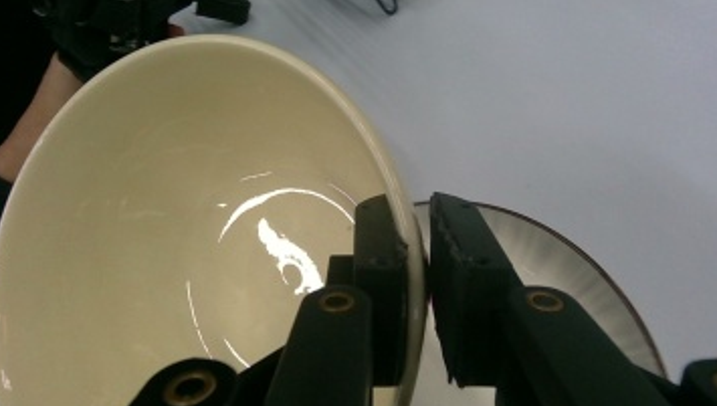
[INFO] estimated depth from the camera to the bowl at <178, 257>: 17 cm
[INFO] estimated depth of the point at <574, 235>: 22 cm
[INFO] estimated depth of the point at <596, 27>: 25 cm
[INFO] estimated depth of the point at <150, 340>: 17 cm
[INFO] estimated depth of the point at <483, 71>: 27 cm
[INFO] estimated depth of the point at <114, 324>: 17 cm
